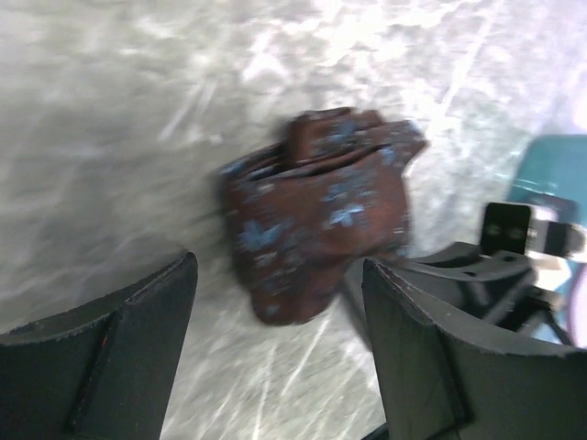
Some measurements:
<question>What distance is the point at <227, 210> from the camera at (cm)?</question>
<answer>I'd estimate 15.7 centimeters.</answer>
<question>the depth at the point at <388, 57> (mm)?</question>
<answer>The depth is 198 millimeters.</answer>
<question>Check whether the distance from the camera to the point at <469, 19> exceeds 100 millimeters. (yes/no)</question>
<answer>Yes</answer>
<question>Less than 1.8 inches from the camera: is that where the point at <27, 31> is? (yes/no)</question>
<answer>No</answer>
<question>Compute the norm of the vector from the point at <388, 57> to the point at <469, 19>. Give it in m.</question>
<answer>Around 0.095 meters.</answer>
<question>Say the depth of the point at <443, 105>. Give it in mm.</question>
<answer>That's 256 millimeters.</answer>
